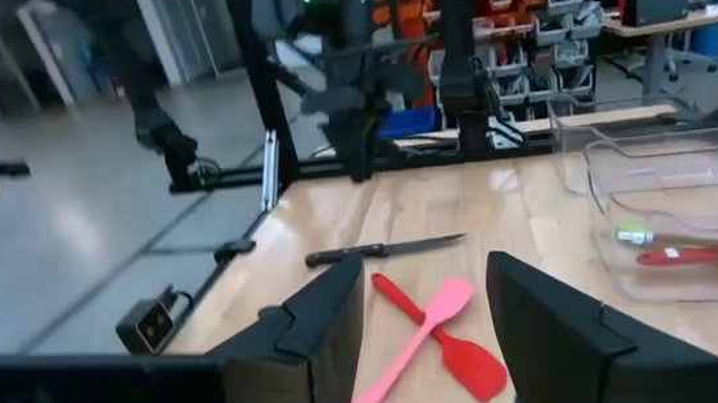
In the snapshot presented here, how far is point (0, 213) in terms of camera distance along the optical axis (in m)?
3.775

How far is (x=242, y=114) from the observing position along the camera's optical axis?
4.920m

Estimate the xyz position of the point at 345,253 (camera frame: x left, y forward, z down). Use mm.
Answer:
(17, 561, 69)

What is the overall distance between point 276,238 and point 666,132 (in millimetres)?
656

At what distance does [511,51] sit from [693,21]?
31.89 inches

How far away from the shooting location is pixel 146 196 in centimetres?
347.8

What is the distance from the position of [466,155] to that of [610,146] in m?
0.235

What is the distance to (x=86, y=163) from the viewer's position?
4667mm

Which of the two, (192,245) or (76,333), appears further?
(192,245)

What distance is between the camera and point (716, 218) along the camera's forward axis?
1.535 feet

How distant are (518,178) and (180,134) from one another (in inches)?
26.09

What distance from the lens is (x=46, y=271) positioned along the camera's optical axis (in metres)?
2.661

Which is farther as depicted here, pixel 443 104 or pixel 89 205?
pixel 89 205

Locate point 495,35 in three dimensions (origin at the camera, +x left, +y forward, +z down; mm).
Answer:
(-718, 2159, -871)

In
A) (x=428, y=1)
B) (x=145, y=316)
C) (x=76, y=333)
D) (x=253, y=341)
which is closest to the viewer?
(x=253, y=341)

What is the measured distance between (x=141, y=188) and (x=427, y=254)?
3669mm

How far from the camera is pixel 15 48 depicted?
5076mm

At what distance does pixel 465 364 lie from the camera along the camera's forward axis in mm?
369

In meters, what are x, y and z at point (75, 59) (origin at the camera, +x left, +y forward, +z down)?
(3.489, 5.322, -1.753)

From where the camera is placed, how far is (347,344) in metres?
0.082

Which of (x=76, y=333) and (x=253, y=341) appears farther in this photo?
(x=76, y=333)

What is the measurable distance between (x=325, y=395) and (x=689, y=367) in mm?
49

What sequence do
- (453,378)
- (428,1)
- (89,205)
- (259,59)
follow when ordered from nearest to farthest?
1. (453,378)
2. (259,59)
3. (428,1)
4. (89,205)
